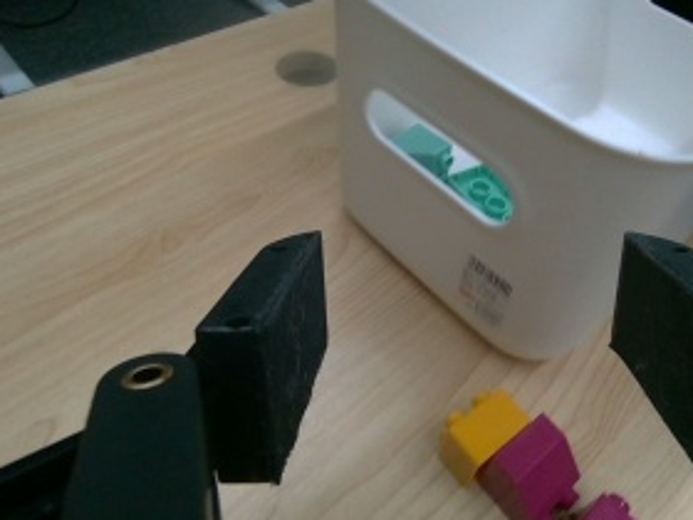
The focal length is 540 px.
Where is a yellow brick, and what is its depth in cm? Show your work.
Pixel: (486, 429)
Edge pixels: (447, 464), (510, 397)
Size in pixels = √((510 - 447)² + (464 - 397)²) = 92 px
True size ≈ 3.9 cm
Depth = focal length × true size / size in pixels = 540 × 3.9 / 92 = 22.9 cm
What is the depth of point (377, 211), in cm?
28.5
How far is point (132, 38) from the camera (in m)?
1.52
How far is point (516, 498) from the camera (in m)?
0.21
